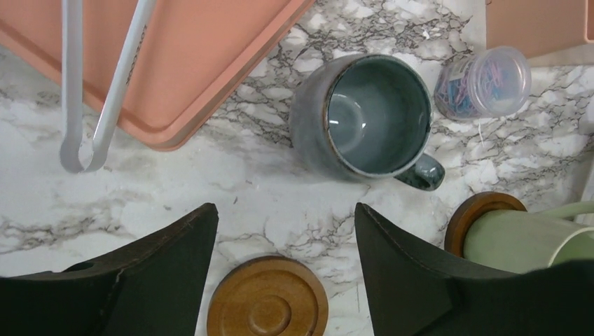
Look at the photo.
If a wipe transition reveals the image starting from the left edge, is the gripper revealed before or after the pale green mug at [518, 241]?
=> Before
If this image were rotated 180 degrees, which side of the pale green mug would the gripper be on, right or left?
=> Right
